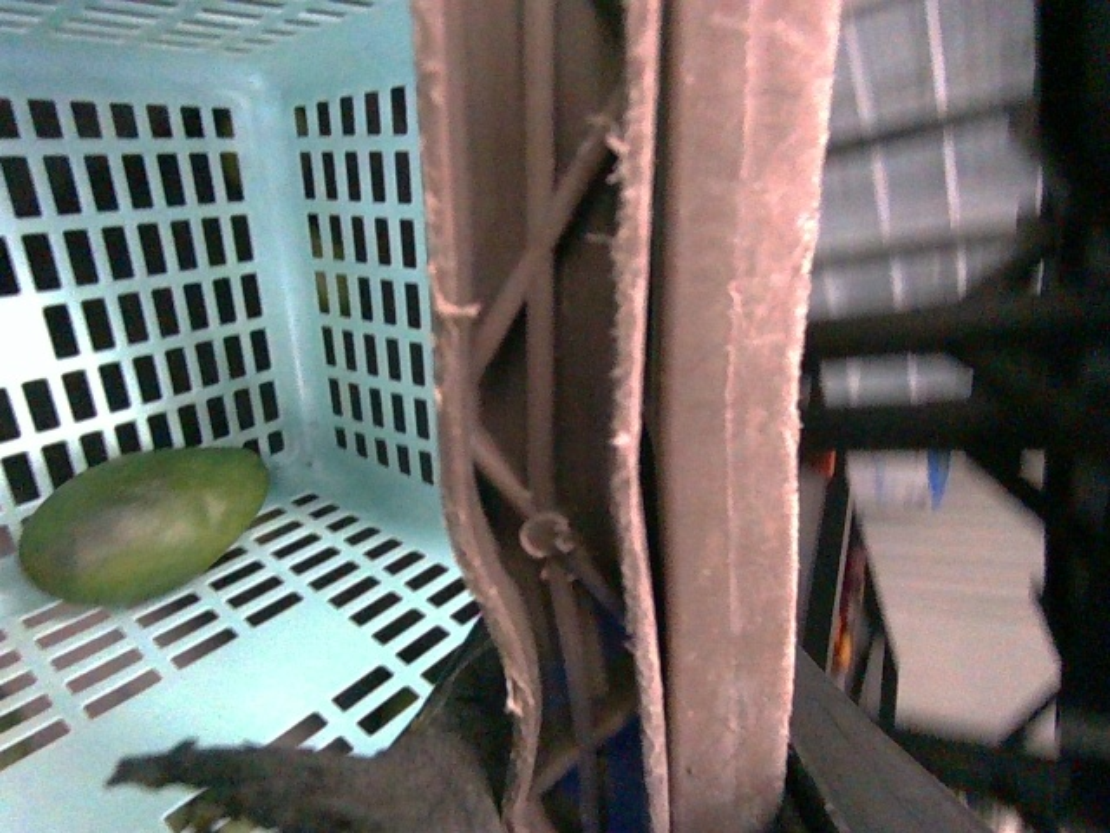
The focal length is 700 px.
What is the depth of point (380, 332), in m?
0.33
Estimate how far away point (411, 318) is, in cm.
31.1
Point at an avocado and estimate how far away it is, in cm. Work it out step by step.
Position in the image: (143, 523)
Edge pixels: (121, 457), (171, 590)
Apparent size = sqrt((171 - 121)**2 + (590 - 457)**2) = 142 px
Actual size ~ 6.1 cm
Distance from the camera = focal length * actual size / apparent size = 700 * 6.1 / 142 = 30.1 cm
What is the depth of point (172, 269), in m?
0.30
